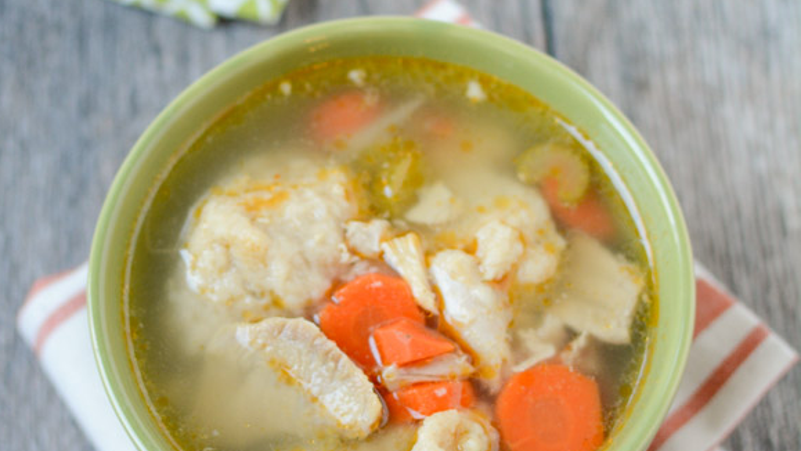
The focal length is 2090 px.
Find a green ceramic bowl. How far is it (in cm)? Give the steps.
Pixel: (356, 47)
Edges: (89, 293), (689, 288)
Span in the image = sqrt((689 - 89)^2 + (293 - 288)^2) = 600 px
Actual span: about 14.0 cm
Depth = focal length * actual span / span in the image = 2090 * 14.0 / 600 = 48.8 cm
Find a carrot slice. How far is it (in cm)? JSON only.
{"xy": [551, 419], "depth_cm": 47.8}
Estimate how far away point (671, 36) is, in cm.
61.0
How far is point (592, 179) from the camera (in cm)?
50.6
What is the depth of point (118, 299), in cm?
48.9
